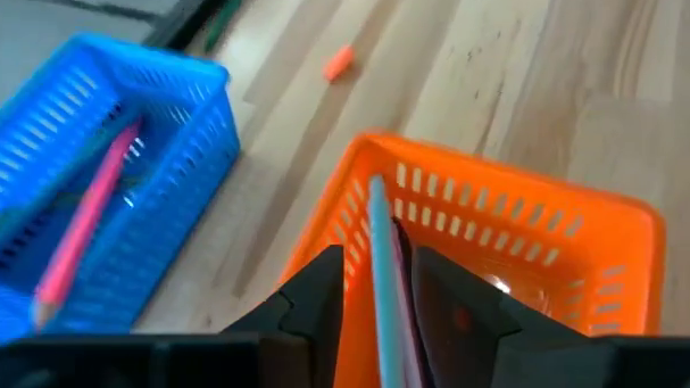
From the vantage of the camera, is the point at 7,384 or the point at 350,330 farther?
the point at 350,330

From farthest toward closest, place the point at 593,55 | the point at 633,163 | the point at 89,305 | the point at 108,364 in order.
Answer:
the point at 593,55 → the point at 633,163 → the point at 89,305 → the point at 108,364

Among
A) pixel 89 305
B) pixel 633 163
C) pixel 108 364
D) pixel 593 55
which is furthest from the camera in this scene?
pixel 593 55

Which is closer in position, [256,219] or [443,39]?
[256,219]

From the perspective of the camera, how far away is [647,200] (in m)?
0.178

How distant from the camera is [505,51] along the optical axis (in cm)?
23.8

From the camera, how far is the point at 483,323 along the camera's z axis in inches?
2.42

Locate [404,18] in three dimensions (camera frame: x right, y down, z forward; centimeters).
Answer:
(4.3, -12.8, 26.9)

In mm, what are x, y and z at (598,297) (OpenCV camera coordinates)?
(92, 38, 131)

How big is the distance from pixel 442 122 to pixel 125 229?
0.174 metres

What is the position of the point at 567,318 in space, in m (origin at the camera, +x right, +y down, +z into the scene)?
(0.091, 0.051, 0.148)

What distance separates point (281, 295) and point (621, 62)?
0.253m

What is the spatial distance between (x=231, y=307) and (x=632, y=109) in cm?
24.4

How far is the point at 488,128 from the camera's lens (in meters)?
0.213

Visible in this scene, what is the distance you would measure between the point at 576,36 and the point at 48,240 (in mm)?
348

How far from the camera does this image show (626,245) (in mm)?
123

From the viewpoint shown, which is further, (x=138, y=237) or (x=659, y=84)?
(x=659, y=84)

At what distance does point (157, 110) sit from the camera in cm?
23.9

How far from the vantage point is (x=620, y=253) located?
0.126m

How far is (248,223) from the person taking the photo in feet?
0.687

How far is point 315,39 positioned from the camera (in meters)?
0.274

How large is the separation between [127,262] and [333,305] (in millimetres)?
132

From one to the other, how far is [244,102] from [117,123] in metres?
0.081
